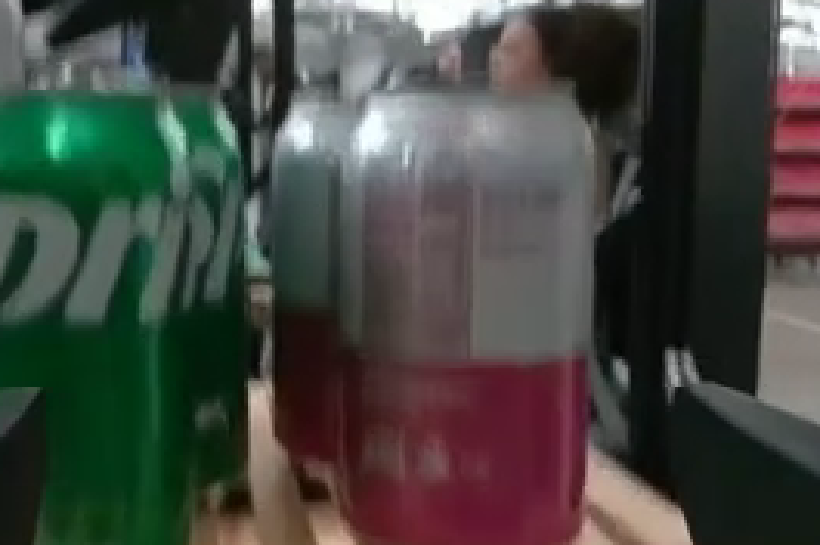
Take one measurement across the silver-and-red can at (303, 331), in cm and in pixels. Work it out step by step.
Actual size ~ 12.1 cm
Edge pixels: (297, 462), (314, 97)
Size in the image = sqrt((314 - 297)**2 + (462 - 97)**2) = 365 px
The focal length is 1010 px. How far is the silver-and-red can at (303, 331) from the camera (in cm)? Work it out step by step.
Depth = focal length * actual size / size in the image = 1010 * 12.1 / 365 = 33.5 cm
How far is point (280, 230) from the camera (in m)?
0.336
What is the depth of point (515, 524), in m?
0.250
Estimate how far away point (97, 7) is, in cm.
50.9
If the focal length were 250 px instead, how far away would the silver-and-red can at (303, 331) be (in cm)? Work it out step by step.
Depth = focal length * actual size / size in the image = 250 * 12.1 / 365 = 8.3 cm
